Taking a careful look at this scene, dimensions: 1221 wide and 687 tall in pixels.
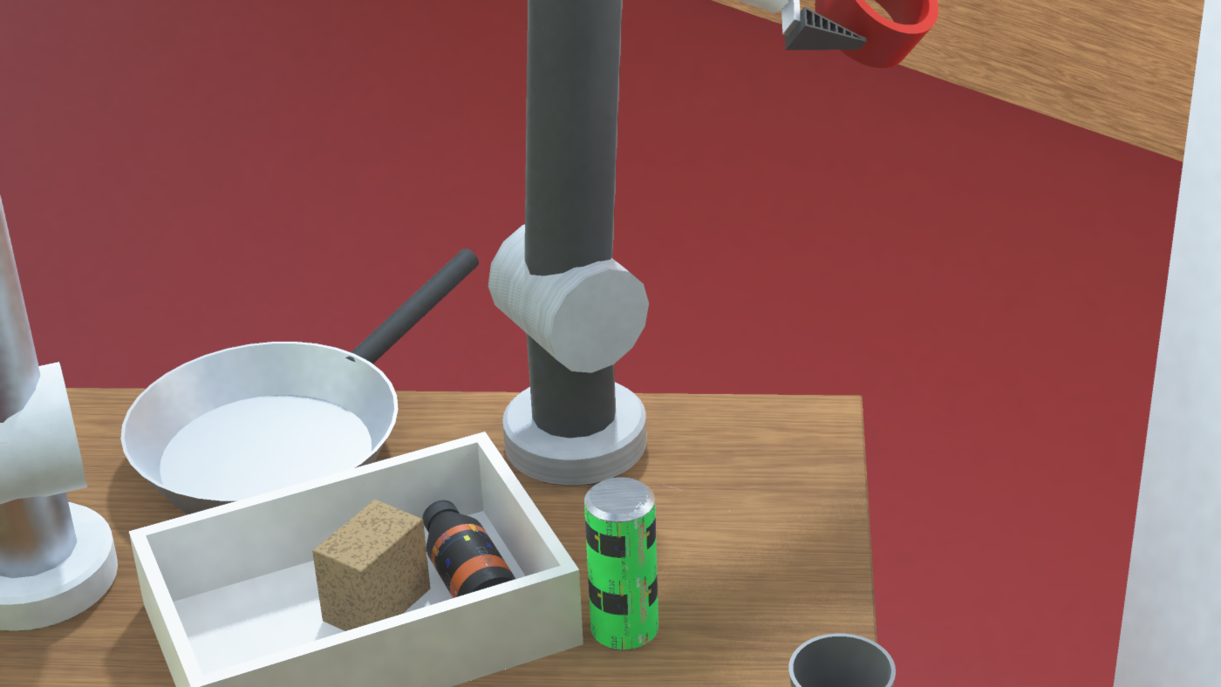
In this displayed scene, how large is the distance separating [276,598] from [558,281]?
13.48 inches

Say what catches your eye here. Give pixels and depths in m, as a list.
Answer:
- box (371, 567): 1.587 m
- bottle (462, 551): 1.630 m

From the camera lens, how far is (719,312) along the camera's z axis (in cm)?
363.5

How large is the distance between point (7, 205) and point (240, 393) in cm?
232.7

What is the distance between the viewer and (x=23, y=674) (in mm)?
1605

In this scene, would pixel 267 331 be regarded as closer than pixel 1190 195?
No

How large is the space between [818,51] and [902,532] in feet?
5.500

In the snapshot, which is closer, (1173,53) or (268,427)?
(268,427)

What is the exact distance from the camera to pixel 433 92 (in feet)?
14.432

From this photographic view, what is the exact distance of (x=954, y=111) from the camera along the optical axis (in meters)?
4.247

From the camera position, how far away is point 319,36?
15.284ft

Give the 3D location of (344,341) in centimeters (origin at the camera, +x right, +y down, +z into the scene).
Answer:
(-46.3, -0.4, 359.8)

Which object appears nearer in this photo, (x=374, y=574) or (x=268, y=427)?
(x=374, y=574)

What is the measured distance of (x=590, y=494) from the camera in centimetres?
155.1

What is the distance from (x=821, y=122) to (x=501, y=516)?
264.5 centimetres

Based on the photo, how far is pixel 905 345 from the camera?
352.7 cm

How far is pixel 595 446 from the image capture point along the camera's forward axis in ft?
5.806

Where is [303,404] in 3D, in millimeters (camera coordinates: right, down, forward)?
(-280, 55, 1893)
